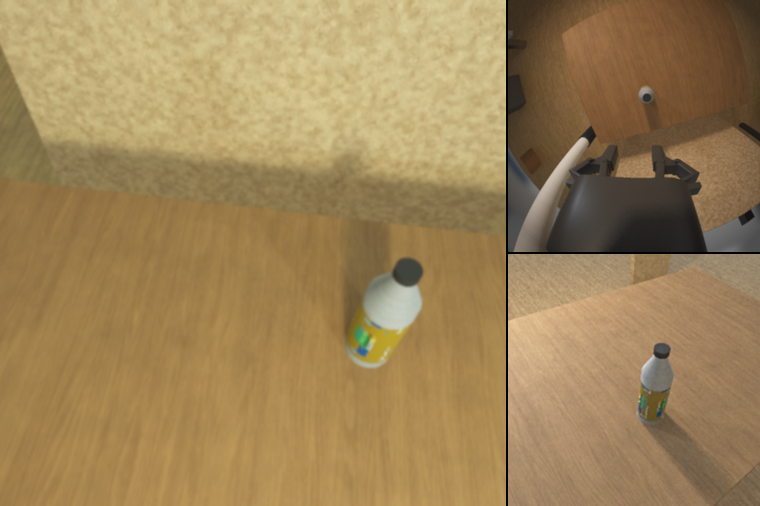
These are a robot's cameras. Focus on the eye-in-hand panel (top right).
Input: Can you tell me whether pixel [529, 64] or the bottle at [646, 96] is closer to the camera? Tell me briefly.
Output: It's the bottle at [646, 96].
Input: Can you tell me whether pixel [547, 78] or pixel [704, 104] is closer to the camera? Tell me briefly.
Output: It's pixel [704, 104].
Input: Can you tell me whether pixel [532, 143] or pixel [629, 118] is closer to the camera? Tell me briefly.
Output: It's pixel [629, 118].
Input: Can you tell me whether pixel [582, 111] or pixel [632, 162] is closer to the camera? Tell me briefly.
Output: It's pixel [632, 162].
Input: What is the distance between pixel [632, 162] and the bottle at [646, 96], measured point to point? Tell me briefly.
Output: The distance is about 65 centimetres.
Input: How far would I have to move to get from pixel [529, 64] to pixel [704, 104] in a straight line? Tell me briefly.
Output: 240 centimetres
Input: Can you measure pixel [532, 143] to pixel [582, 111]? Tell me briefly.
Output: Roughly 163 centimetres.
